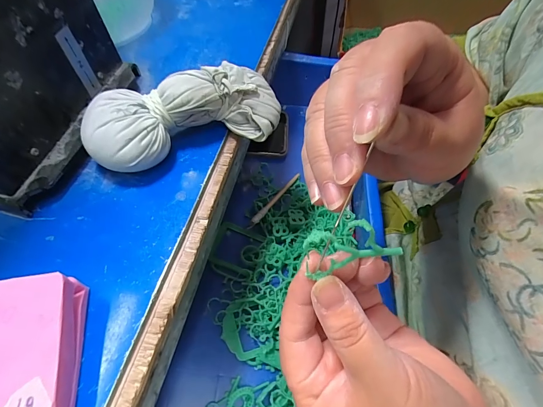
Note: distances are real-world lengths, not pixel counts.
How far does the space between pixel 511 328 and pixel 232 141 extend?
219mm

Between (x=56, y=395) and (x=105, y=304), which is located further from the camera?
(x=105, y=304)

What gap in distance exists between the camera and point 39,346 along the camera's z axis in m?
0.15

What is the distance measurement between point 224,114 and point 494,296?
0.22 meters

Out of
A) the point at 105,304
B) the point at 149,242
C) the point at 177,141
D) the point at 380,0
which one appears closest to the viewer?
the point at 105,304

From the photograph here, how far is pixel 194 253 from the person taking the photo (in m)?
0.20

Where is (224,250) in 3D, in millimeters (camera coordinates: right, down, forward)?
(-52, 52, 348)

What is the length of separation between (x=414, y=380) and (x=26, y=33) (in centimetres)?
27.6

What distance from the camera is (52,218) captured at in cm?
21.7

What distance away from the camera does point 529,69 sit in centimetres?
20.8

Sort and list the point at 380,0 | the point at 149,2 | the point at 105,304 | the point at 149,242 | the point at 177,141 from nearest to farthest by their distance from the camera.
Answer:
the point at 105,304
the point at 149,242
the point at 177,141
the point at 149,2
the point at 380,0

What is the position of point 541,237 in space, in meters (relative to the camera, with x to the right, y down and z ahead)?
(0.142, 0.018, 0.167)

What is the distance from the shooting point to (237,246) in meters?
0.35

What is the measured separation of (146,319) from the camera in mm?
180

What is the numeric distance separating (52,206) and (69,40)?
4.68 inches

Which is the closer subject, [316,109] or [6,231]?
[316,109]

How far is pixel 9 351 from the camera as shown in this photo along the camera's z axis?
15.0cm

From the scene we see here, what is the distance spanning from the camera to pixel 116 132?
206mm

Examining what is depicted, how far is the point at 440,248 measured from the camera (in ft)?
0.90

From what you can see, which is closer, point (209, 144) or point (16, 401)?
point (16, 401)

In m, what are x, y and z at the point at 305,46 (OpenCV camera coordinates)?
(0.100, -0.461, 0.930)

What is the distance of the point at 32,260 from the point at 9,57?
0.12 m

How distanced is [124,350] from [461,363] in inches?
8.94
